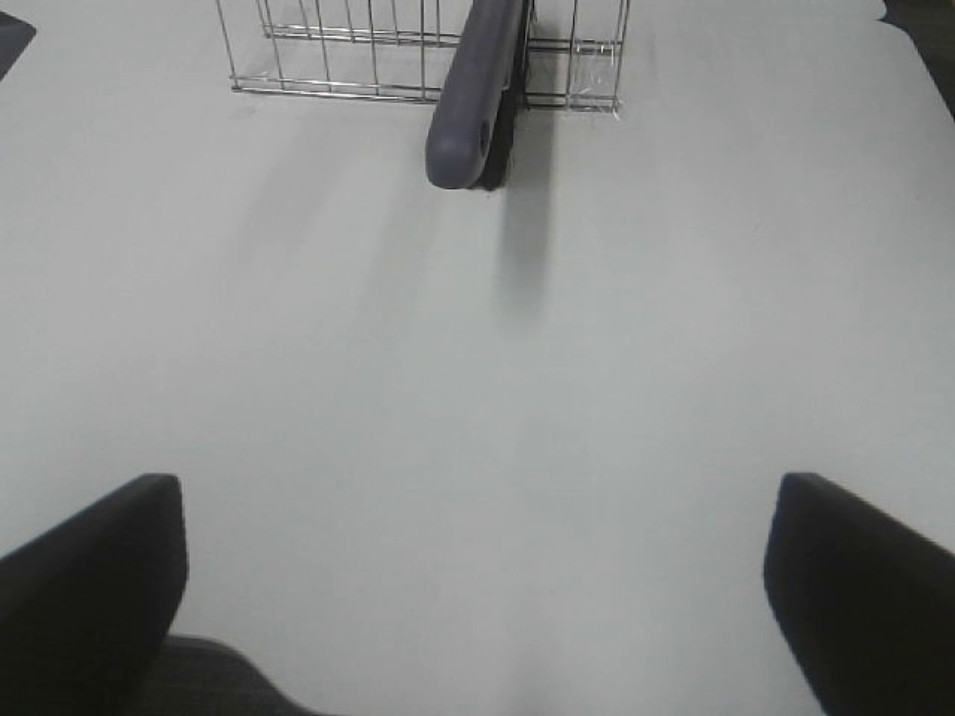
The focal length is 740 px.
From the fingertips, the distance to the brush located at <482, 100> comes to 282 millimetres.
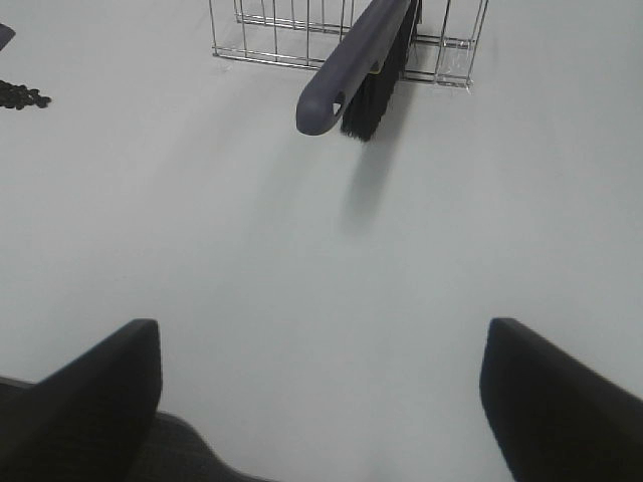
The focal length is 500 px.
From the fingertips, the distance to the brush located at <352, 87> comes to 255 millimetres.
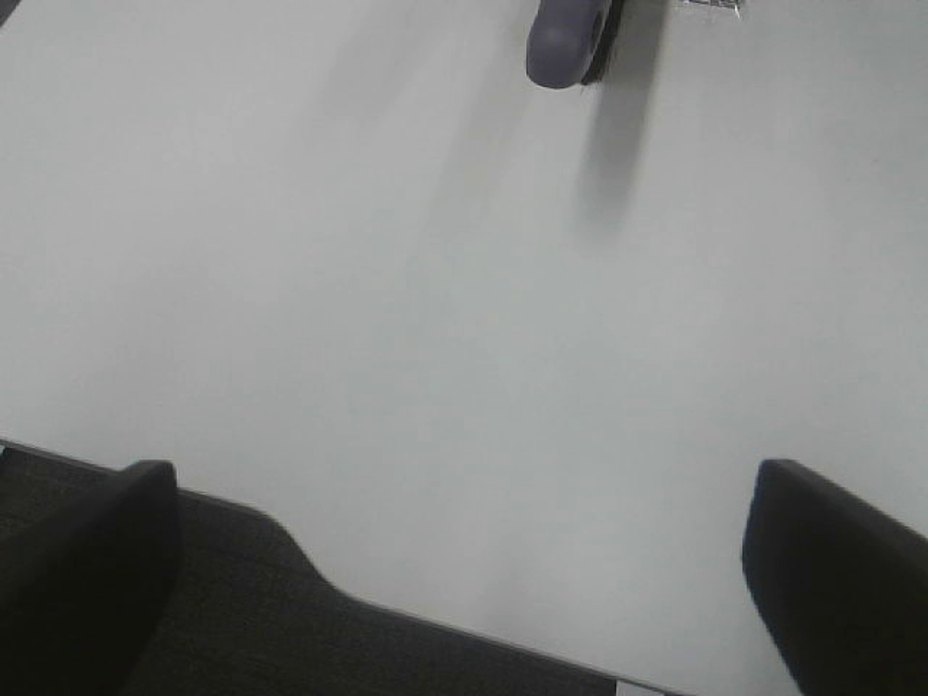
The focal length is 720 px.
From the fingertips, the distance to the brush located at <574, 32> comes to 232 millimetres.
